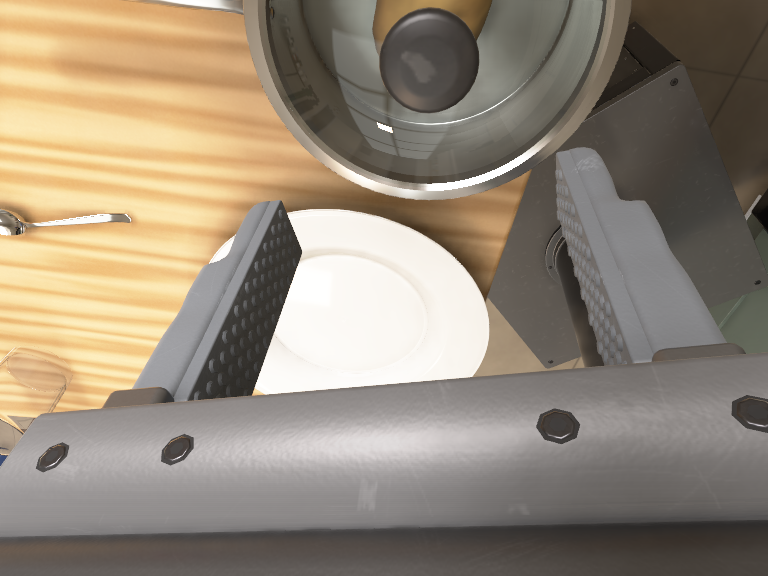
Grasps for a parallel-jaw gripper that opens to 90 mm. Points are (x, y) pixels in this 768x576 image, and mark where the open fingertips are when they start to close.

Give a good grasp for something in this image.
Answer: [[56, 203], [68, 231]]

